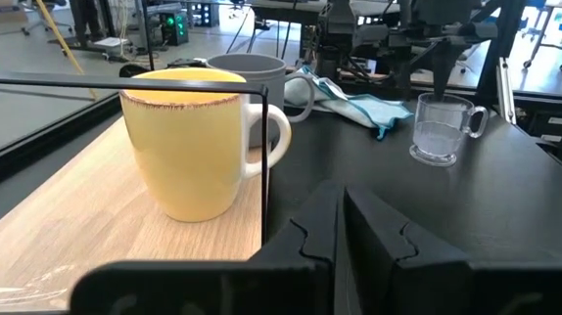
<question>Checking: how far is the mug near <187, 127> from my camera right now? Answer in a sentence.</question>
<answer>Relative to the camera, the mug near <187, 127> sits at a depth of 198 mm.</answer>
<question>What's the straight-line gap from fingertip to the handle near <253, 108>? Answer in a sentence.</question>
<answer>Distance from the claw tips to the handle near <253, 108> is estimated at 152 mm.</answer>
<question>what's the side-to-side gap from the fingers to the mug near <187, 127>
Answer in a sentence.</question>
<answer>The side-to-side move that centers the gripper on the mug near <187, 127> is 88 mm to the left.</answer>
